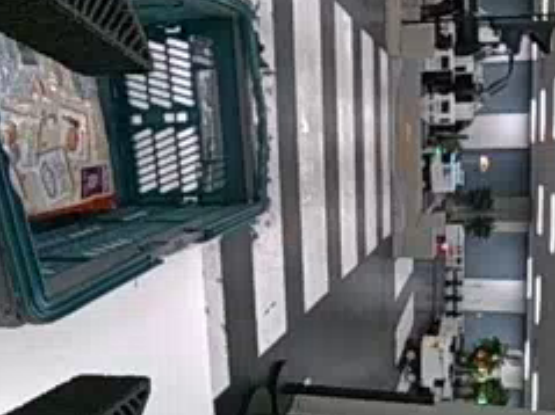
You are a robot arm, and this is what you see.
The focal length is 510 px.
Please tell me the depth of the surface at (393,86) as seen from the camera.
648.9 centimetres.
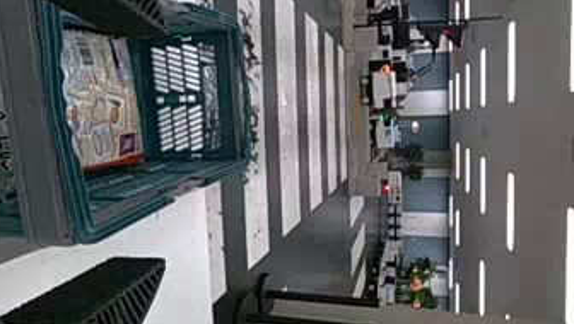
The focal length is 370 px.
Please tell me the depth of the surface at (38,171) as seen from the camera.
25.7 centimetres.
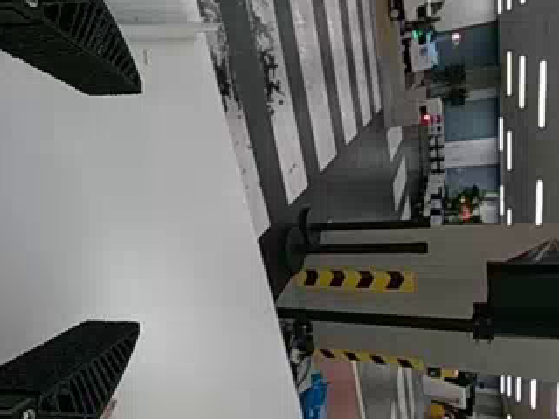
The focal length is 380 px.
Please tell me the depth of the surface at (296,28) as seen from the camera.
289.0 centimetres.
